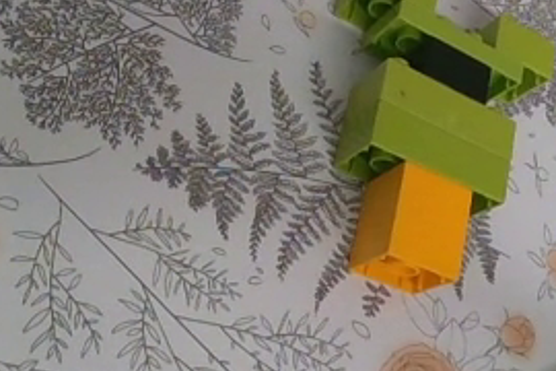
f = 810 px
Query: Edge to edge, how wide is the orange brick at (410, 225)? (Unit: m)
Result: Approximately 0.043 m
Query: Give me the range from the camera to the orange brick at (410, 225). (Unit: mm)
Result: Approximately 297 mm
